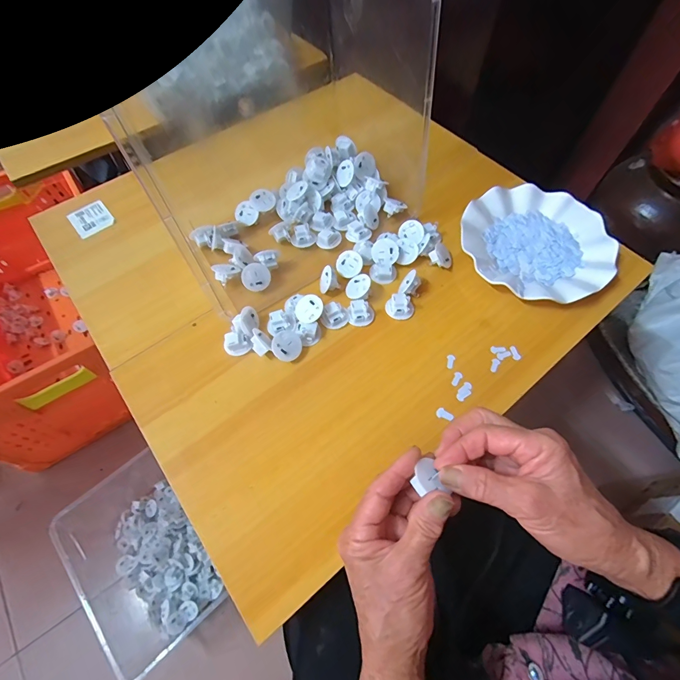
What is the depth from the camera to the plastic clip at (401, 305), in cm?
42.1
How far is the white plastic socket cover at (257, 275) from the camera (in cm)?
43.2
